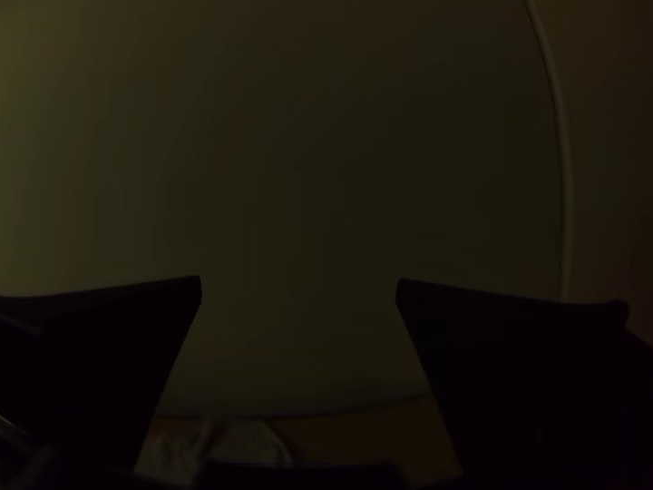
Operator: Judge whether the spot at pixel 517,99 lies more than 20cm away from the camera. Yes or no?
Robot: Yes.
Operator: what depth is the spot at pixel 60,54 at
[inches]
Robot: 14.1in.
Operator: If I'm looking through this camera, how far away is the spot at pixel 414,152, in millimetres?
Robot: 459mm.
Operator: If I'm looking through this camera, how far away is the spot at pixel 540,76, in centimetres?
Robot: 44.1cm.
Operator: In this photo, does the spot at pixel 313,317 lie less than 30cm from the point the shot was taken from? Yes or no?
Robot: No.
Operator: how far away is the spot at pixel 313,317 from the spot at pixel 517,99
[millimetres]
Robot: 533mm.
